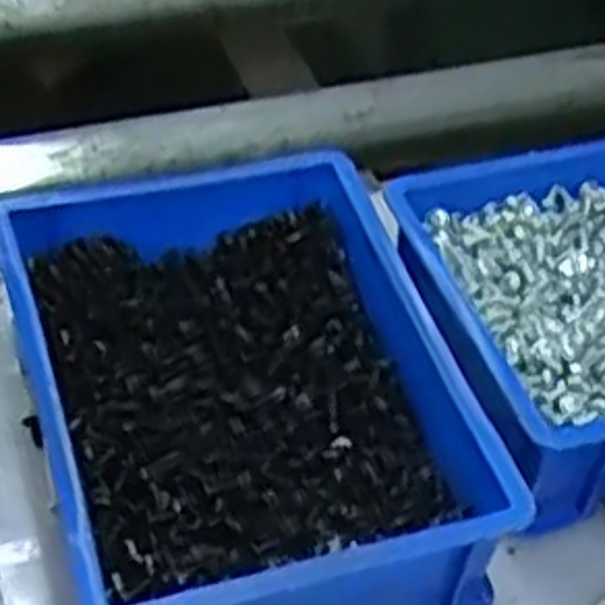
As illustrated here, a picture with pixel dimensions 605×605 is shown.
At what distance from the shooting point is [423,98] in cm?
67.5

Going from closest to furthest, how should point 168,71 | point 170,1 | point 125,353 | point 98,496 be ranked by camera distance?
point 98,496, point 125,353, point 170,1, point 168,71

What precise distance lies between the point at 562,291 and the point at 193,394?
156 millimetres

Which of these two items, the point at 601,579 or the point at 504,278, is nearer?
the point at 601,579

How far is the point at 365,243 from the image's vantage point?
49.0 cm

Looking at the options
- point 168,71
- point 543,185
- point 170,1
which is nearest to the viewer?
point 543,185

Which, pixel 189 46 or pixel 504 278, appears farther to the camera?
pixel 189 46

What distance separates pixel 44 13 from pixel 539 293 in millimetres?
407

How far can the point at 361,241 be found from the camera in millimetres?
491

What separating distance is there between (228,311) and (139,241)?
5.0 centimetres

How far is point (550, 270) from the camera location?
48.7cm

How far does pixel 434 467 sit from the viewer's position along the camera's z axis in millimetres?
429

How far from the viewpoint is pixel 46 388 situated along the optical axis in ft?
1.308

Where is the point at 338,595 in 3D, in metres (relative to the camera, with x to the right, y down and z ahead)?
(0.012, 0.096, 0.384)

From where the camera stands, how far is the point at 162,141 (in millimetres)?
640

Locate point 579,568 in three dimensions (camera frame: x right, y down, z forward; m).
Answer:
(0.105, 0.101, 0.440)

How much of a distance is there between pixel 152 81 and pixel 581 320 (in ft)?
1.652

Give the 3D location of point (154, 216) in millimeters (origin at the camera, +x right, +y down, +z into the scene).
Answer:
(-61, -35, 499)

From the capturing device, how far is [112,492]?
0.417 meters

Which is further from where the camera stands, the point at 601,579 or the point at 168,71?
the point at 168,71

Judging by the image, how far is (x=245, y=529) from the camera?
412 mm

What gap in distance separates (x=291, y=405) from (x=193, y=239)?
0.315ft

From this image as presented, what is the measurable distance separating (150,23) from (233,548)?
475 mm
